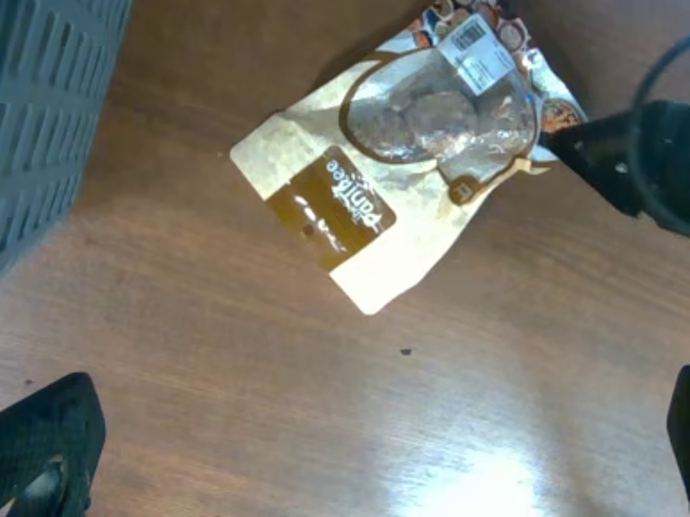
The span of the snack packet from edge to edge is 14cm.
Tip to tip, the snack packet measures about 22cm.
